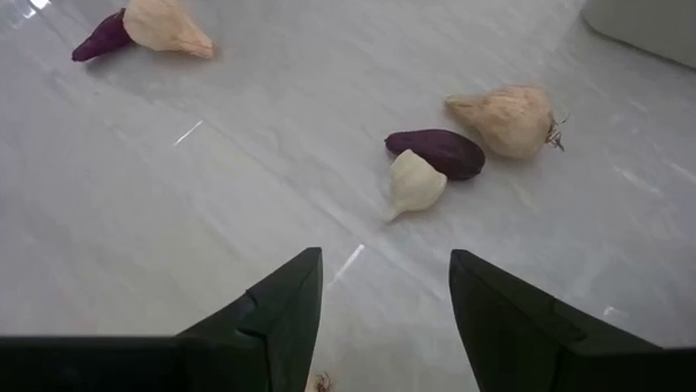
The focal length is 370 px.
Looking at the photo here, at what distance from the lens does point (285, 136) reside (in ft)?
0.847

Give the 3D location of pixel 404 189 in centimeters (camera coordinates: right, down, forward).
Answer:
(3.2, -0.4, 21.2)

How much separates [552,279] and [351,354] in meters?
0.119

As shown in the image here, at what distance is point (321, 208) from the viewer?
0.234m

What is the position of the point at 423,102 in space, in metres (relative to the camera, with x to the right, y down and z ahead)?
(0.054, -0.066, 0.262)

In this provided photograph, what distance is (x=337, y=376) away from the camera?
0.632 feet

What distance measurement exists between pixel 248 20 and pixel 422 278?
0.250m

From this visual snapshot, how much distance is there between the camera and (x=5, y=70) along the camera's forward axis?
0.996ft

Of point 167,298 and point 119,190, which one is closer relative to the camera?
point 167,298

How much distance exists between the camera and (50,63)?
0.303 meters

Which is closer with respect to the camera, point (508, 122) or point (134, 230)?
point (508, 122)

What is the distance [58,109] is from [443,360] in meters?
0.321

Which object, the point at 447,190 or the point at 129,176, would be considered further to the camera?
the point at 129,176

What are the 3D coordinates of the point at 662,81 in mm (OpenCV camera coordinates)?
(221, -80, 254)

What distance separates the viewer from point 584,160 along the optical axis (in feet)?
0.767

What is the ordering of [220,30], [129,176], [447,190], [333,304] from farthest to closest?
[220,30] → [129,176] → [447,190] → [333,304]

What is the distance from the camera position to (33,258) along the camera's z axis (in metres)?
0.233

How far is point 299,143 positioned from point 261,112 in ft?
0.130

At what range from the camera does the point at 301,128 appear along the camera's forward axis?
260mm

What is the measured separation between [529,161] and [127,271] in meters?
0.260

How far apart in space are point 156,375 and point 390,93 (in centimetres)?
25.4

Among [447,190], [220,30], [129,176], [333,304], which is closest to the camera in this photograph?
[333,304]

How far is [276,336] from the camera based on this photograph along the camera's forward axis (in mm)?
62
